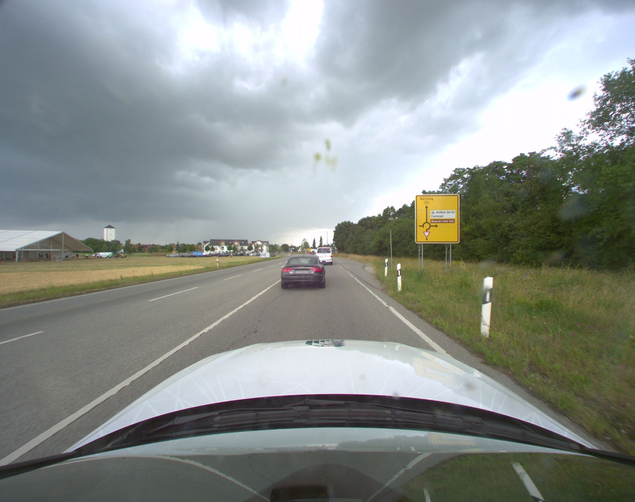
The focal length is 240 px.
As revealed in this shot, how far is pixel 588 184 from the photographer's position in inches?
398

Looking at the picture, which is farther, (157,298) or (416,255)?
(416,255)

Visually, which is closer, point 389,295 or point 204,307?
point 204,307

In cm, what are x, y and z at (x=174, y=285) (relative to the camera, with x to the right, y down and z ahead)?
(-719, 175, 1161)

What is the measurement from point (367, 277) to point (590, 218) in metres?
10.4

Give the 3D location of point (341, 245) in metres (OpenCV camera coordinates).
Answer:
(6.49, -1.16, 79.74)

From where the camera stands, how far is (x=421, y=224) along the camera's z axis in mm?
14380

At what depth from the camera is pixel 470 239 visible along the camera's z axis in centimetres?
2237

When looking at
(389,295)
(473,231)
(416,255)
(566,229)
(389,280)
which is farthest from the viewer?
(416,255)

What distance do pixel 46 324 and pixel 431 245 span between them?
91.3 ft

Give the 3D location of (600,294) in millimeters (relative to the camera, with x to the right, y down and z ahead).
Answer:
(6418, 1016, 5474)

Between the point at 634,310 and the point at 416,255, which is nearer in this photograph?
the point at 634,310

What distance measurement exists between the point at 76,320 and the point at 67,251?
343ft

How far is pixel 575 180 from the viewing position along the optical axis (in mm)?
10310

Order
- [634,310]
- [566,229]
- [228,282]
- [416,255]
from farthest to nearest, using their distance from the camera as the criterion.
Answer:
1. [416,255]
2. [566,229]
3. [228,282]
4. [634,310]

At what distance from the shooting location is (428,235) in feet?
47.1

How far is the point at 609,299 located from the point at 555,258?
10.5 metres

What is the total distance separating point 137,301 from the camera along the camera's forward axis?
776 centimetres

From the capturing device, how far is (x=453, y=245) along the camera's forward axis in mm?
23090

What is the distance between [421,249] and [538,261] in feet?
42.5

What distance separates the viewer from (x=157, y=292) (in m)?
9.75

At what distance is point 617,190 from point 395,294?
9289 mm

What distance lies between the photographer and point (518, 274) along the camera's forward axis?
10.2m
